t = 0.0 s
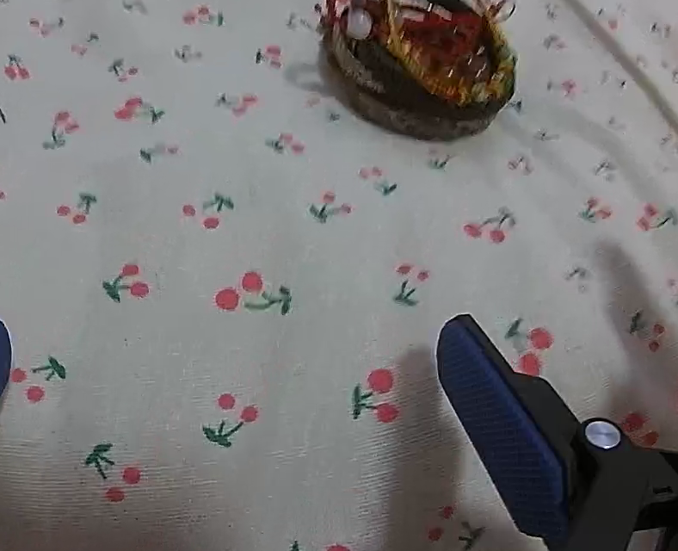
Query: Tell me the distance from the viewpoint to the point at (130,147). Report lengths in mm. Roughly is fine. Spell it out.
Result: One hundred fifty-nine millimetres
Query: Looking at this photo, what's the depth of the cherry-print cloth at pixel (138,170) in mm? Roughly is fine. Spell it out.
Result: One hundred fifty-three millimetres
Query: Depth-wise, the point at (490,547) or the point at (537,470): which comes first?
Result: The point at (537,470)
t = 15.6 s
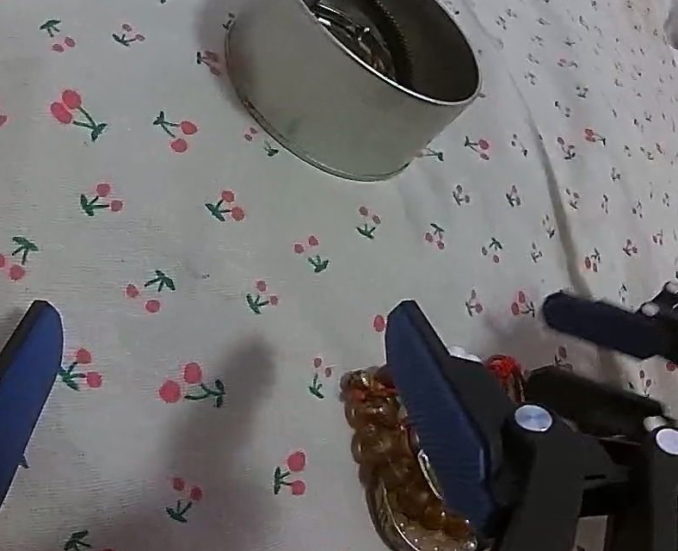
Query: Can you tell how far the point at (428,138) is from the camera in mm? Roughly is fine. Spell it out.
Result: Two hundred two millimetres
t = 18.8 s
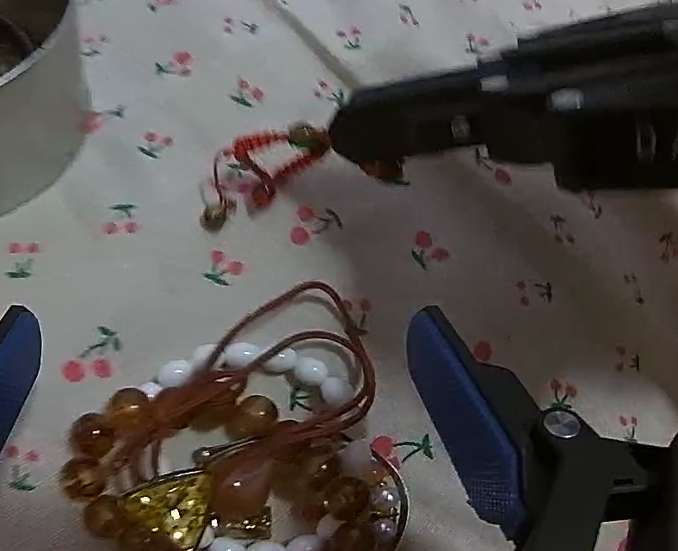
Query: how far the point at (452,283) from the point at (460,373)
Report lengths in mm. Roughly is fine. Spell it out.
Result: Seventy-seven millimetres
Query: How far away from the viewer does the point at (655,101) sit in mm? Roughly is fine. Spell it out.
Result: Eighty-three millimetres
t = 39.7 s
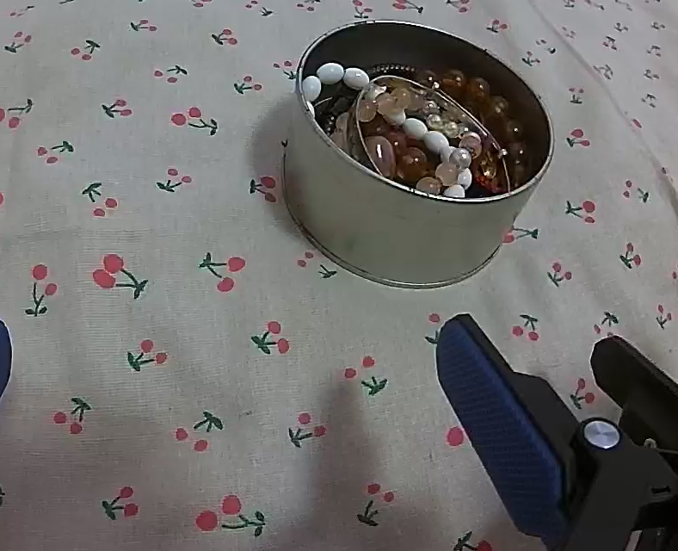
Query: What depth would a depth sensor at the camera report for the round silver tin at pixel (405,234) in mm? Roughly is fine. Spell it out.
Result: One hundred sixty-eight millimetres
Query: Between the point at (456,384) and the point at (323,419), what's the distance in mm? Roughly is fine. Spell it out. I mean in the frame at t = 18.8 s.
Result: Fifty-four millimetres
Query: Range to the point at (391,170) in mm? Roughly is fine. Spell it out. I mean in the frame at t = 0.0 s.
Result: One hundred seventy-eight millimetres
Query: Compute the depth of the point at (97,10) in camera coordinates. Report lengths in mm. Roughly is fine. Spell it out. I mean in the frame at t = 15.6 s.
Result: One hundred fifty-seven millimetres
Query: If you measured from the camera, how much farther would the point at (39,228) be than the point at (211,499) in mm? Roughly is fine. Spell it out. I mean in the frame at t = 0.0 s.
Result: Twenty-five millimetres
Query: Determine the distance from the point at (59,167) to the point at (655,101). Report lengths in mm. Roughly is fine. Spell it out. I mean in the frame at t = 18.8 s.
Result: One hundred sixty-seven millimetres
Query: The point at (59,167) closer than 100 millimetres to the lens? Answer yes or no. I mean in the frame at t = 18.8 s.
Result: No
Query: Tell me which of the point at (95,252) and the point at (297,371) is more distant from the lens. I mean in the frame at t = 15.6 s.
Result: The point at (297,371)
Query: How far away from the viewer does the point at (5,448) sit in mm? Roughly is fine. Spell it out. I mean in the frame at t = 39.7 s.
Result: One hundred thirty-three millimetres
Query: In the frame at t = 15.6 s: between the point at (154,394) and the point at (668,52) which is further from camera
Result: The point at (668,52)
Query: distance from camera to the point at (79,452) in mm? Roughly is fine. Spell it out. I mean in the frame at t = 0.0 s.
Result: One hundred eight millimetres
